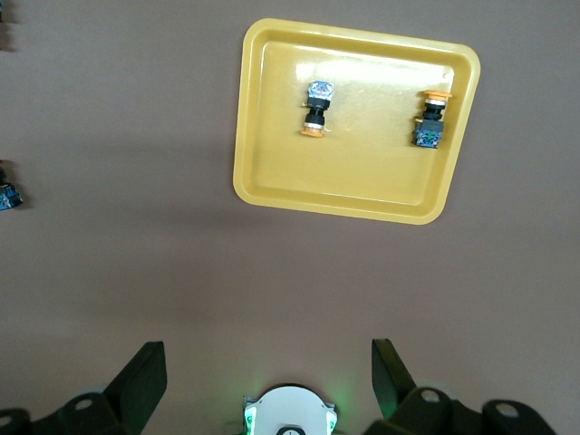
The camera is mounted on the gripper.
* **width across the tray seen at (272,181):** 334 mm.
